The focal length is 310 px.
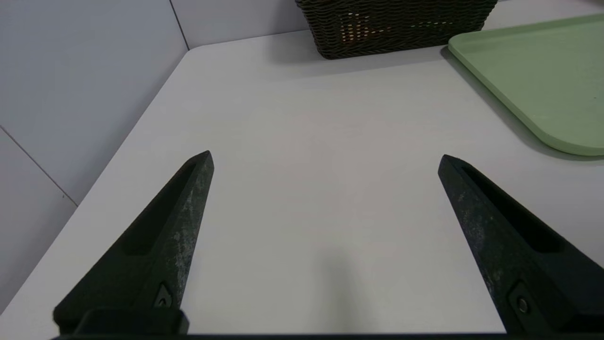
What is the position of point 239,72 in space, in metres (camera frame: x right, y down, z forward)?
(-0.096, -0.153, 0.469)

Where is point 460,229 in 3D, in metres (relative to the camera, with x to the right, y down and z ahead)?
(0.109, 0.040, 0.209)

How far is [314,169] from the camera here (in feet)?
0.910

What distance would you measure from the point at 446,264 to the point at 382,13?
0.337 m

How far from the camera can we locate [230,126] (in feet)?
1.162

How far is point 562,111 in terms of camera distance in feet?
0.937

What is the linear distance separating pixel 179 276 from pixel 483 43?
488 millimetres

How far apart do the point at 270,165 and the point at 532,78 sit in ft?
1.007

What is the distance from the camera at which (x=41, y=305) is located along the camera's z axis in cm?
21.2

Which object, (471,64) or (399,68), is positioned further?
(399,68)

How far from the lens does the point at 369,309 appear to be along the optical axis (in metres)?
0.178

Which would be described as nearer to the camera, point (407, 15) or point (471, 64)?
point (471, 64)

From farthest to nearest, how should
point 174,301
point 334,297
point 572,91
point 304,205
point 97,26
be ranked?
point 97,26
point 572,91
point 304,205
point 334,297
point 174,301

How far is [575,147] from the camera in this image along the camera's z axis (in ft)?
0.787

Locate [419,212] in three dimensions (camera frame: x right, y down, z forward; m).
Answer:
(0.088, 0.030, 0.225)

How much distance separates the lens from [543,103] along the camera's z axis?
298 mm

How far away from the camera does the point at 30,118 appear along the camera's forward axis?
10.39 inches

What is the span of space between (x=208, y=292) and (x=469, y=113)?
28.9 cm

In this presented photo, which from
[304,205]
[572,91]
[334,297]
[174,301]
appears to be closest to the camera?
[174,301]

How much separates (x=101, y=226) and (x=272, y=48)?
1.295ft

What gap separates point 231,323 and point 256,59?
1.391ft

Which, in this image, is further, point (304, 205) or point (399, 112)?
point (399, 112)

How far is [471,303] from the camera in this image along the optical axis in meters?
0.172
